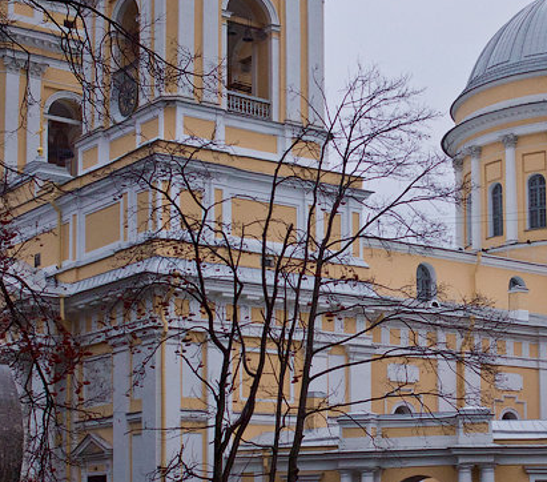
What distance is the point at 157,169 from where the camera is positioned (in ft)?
128

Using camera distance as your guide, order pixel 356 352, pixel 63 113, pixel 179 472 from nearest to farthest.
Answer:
pixel 179 472 → pixel 356 352 → pixel 63 113

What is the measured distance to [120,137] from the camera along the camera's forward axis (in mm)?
42456

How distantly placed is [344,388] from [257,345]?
4217 millimetres

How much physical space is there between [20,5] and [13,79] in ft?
10.1

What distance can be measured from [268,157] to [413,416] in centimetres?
909

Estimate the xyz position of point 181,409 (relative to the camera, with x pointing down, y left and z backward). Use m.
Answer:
(4.75, 2.57, -39.06)

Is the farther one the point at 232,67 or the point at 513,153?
the point at 513,153

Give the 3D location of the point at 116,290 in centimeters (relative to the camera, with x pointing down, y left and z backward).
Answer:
(145, 456, -4047)

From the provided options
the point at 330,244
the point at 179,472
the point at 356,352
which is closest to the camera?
the point at 330,244

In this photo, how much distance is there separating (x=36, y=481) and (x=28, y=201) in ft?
87.0

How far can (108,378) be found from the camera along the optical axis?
41.9 metres

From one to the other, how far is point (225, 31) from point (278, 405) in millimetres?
16194

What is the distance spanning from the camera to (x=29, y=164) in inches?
1898

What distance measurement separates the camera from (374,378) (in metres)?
45.0

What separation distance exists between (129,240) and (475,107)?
24014 mm

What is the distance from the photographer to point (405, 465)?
1504 inches

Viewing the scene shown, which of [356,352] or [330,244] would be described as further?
[356,352]

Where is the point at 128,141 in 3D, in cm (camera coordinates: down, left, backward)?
(-304, 441, -4206)

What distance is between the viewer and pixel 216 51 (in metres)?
40.6

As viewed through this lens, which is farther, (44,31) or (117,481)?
(44,31)

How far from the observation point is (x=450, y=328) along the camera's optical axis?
41.1 m

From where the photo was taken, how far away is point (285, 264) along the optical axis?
36.5 meters
